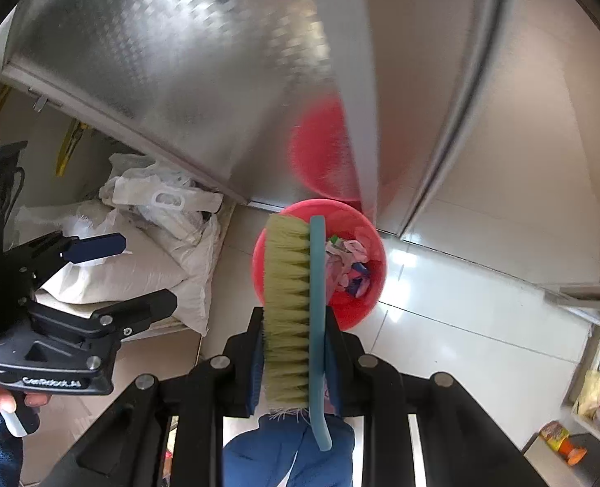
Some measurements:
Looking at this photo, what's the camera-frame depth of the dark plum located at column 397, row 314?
No dark plum in view.
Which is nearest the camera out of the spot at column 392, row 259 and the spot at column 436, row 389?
The spot at column 436, row 389.
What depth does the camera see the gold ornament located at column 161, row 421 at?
Not found.
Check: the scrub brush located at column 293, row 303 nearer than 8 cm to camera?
No.
